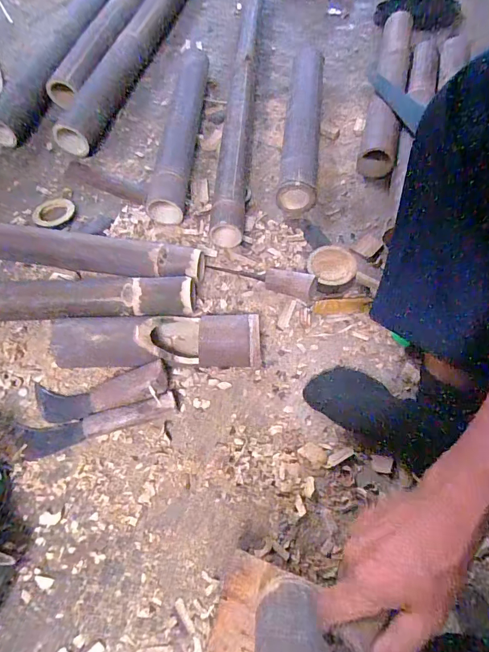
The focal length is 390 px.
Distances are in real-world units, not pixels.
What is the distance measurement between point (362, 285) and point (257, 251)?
19.4 centimetres

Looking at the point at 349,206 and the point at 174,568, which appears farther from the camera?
the point at 349,206

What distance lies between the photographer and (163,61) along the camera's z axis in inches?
36.59

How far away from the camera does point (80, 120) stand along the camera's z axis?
82.6 cm

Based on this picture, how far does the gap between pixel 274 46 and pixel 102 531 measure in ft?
3.62

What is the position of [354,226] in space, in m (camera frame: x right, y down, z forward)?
(0.212, -0.193, 0.754)

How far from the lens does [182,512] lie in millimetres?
515

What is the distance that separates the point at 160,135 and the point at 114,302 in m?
0.48

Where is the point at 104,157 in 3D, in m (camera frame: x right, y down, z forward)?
(-0.295, -0.356, 0.824)

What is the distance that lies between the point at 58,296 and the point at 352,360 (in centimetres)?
46.6

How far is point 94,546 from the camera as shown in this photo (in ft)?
1.63

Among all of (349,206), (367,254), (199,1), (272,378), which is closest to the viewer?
(272,378)

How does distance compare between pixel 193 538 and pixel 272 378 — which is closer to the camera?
pixel 193 538

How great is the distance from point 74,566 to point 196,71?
3.270 feet

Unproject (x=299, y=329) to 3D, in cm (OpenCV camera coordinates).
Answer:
(9.0, 0.6, 64.2)

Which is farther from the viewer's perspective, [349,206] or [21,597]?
[349,206]

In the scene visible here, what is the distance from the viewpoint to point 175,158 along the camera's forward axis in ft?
2.66

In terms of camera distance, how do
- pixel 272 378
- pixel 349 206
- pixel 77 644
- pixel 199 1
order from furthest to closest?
1. pixel 199 1
2. pixel 349 206
3. pixel 272 378
4. pixel 77 644

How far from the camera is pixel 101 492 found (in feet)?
1.71

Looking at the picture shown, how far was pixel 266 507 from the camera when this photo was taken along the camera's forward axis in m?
0.52

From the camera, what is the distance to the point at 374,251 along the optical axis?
709 millimetres

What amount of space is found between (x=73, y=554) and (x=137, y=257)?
0.43m

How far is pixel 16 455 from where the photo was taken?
535 mm
